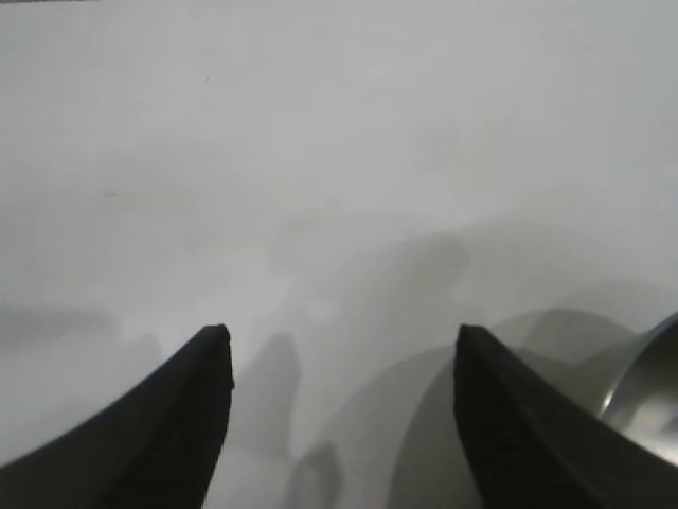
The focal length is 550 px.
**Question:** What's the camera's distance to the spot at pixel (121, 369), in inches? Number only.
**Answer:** 8.4

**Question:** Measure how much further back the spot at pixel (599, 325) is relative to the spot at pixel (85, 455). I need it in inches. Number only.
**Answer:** 9.5

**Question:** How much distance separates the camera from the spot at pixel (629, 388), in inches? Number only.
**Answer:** 10.8

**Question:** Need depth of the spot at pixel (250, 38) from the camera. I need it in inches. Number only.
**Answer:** 11.2

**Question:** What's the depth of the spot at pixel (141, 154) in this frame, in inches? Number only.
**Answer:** 9.6

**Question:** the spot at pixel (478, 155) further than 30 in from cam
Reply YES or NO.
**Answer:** NO

